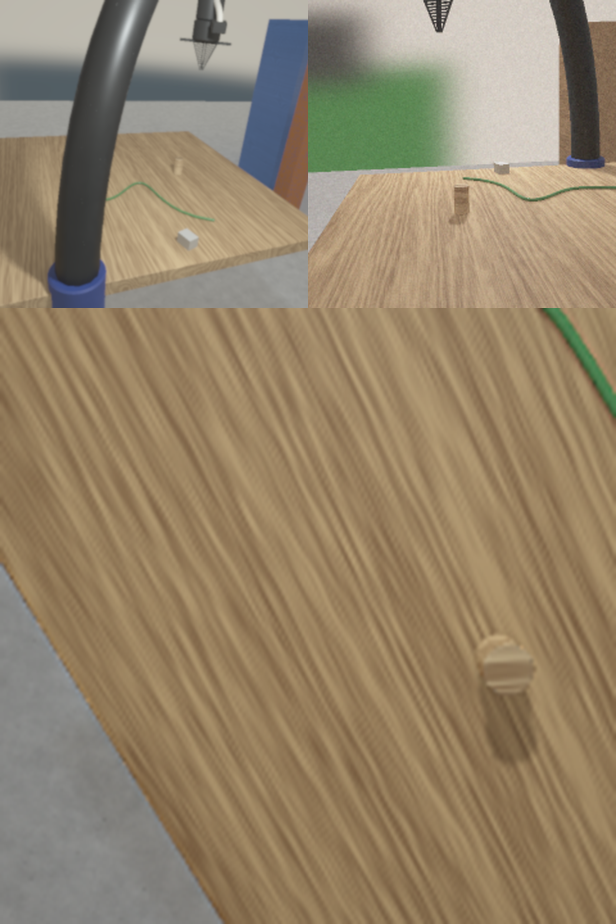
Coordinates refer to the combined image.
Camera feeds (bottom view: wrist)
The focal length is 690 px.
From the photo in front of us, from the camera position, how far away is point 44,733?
1.334 meters

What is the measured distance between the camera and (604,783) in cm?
36.9

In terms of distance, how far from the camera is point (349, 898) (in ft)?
1.304

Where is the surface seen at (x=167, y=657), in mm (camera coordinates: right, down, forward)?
(-75, 26, 402)

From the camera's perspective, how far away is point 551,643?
1.210 feet

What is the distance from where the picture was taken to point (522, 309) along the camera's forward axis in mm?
360

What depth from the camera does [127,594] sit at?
0.403 metres

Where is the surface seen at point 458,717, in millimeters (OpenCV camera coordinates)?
(87, 58, 380)

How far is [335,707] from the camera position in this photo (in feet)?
1.279

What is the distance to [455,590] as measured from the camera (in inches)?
14.77
